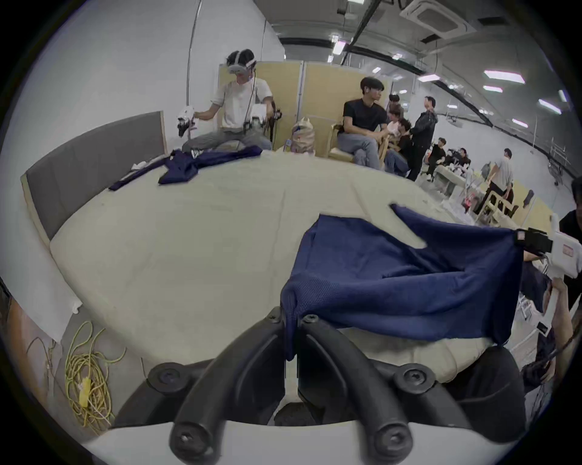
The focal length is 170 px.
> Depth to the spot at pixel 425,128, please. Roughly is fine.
Approx. 182 cm
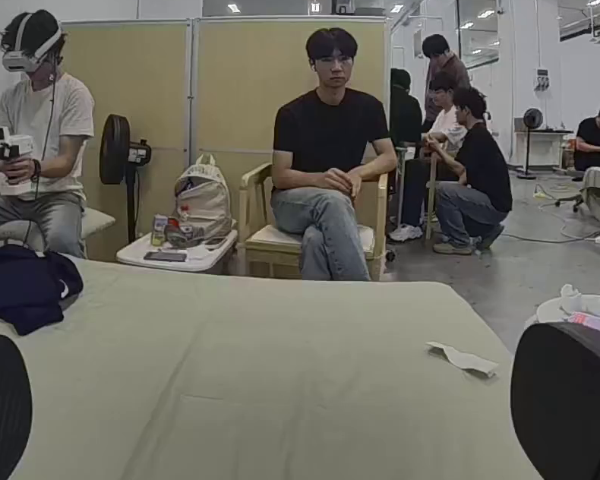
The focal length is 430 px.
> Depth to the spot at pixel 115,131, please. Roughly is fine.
Approx. 183 cm
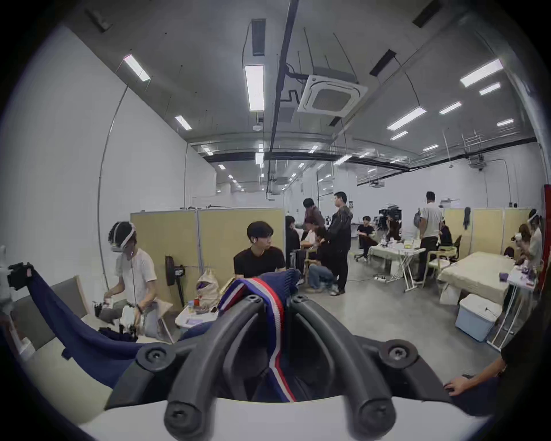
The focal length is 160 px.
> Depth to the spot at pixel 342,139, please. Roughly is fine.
Approx. 667 cm
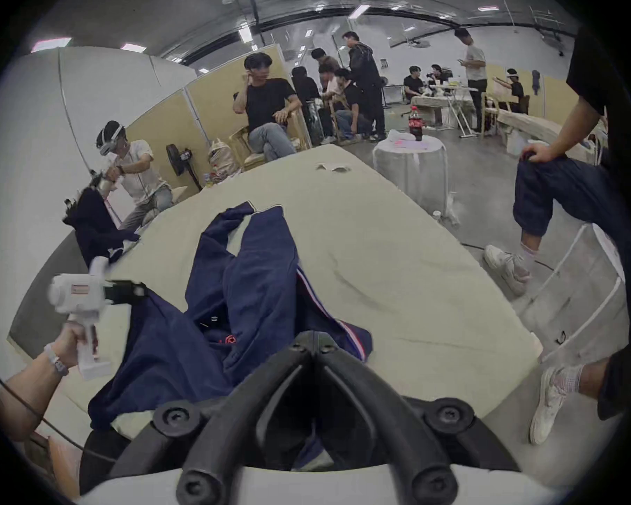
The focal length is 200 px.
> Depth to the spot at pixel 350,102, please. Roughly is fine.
Approx. 215 cm
